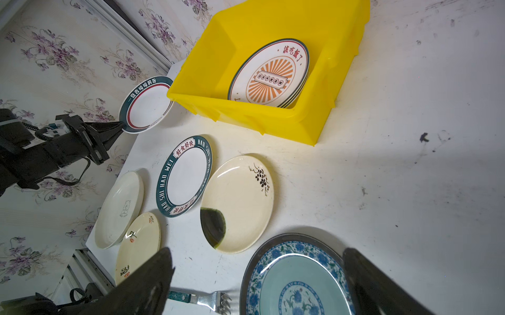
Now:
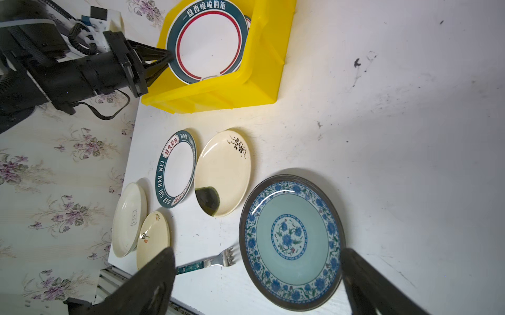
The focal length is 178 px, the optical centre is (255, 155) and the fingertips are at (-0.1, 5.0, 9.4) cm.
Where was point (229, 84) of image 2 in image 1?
[275, 118]
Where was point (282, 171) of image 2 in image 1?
[307, 228]
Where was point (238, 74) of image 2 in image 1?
[292, 114]
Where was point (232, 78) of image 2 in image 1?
[283, 115]
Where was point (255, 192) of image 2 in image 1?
[272, 242]
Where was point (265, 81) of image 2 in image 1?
[312, 123]
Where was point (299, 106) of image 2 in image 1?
[342, 160]
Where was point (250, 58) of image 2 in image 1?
[309, 101]
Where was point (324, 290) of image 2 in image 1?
out of view
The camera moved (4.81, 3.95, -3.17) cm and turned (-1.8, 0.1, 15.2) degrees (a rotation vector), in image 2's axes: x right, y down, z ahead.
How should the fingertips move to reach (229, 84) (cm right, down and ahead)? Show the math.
Match in image 1: (275, 118)
Lens distortion: small
With the camera's turn undone = (275, 118) rotated by (1.8, -0.1, -15.2) degrees = (264, 108)
Disparity in x = 264 − 229 = 35 px
Pixels from centre = 264 − 255 = 9 px
Depth = (focal length × move right − pixels from centre × move ahead) ÷ disparity = (178 × 4.81 − 9 × (-3.17)) ÷ 35 = (856.18 − (-28.53)) ÷ 35 = 884.71 ÷ 35 = 25.3 cm
Right of the camera ≈ -3.8 cm
Down from the camera ≈ -9.6 cm
Offset = (right, down, depth) − fingertips = (-3.8, -9.6, 25.3) − (-0.1, 5.0, 9.4) = (-3.7, -14.6, 15.9) cm
Between the fingers? no
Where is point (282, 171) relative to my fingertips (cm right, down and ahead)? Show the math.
Match in image 1: (307, 228)
Lens distortion: small
With the camera's turn undone = (307, 228) rotated by (1.8, -0.1, -15.2) degrees = (322, 206)
Disparity in x = 322 − 282 = 40 px
Pixels from centre = 322 − 255 = 67 px
Depth = (focal length × move right − pixels from centre × move ahead) ÷ disparity = (178 × 4.81 − 67 × (-3.17)) ÷ 40 = (856.18 − (-212.39)) ÷ 40 = 1068.57 ÷ 40 = 26.7 cm
Right of the camera ≈ 4.0 cm
Down from the camera ≈ 2.2 cm
Offset = (right, down, depth) − fingertips = (4.0, 2.2, 26.7) − (-0.1, 5.0, 9.4) = (4.1, -2.8, 17.3) cm
Between the fingers? no
